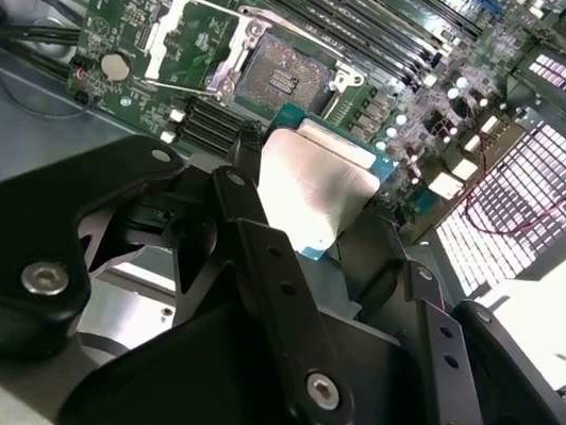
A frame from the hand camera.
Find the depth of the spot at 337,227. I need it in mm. 158mm
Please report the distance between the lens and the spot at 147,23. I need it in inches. 11.5in
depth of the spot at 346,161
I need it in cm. 14.2cm
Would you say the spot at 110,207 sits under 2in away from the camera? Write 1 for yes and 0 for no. 0
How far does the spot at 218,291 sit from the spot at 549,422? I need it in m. 0.071m
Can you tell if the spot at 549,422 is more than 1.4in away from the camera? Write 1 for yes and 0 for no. 1
